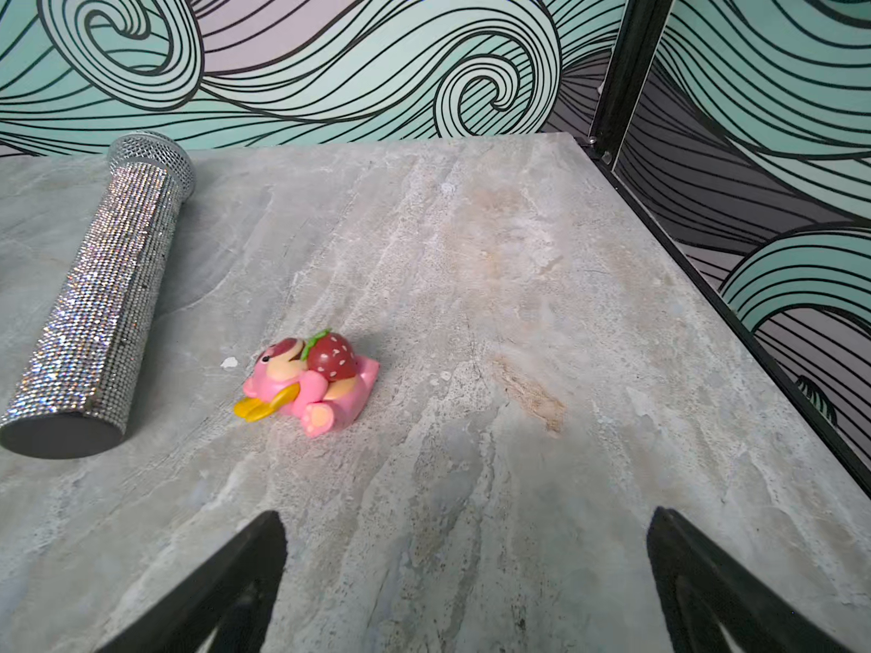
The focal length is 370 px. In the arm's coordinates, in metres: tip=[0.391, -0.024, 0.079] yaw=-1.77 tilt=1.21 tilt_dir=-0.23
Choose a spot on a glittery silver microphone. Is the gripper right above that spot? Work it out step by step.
Glittery silver microphone: pixel (66, 416)
Spot straight below the gripper: (441, 588)
Gap right in the picture ≈ -0.163 m
Gap up in the picture ≈ 0.050 m
Picture right, in the arm's axes = (cos(yaw), sin(yaw)) = (cos(-1.77), sin(-1.77)) = (-0.198, -0.980)
Picture up, in the arm's axes = (-sin(yaw), cos(yaw)) = (0.980, -0.198)
Move = gap right * picture right + gap up * picture up = -0.163 * (-0.198, -0.980) + 0.050 * (0.980, -0.198) = (0.081, 0.150) m
Target = tip + move = (0.391, -0.024) + (0.081, 0.150) = (0.472, 0.126) m
Distance to move = sqrt(0.081^2 + 0.150^2) = 0.170 m
Lined up (within 0.02 m)? 0.170 >= 0.02, so no
